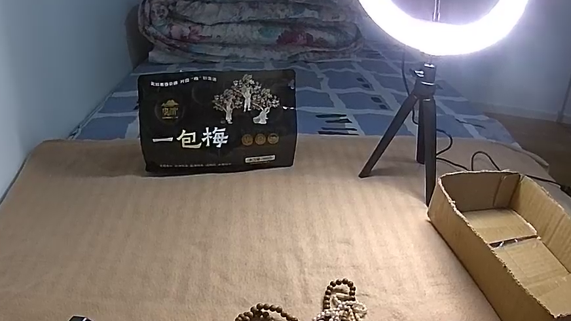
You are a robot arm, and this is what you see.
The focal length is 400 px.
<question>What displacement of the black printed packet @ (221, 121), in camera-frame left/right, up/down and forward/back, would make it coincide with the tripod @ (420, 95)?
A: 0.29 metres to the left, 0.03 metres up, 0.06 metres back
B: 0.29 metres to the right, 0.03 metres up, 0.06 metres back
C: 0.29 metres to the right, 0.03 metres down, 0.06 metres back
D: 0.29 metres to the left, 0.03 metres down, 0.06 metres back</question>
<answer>B: 0.29 metres to the right, 0.03 metres up, 0.06 metres back</answer>
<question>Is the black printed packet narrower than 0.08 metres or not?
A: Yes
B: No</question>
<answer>B: No</answer>
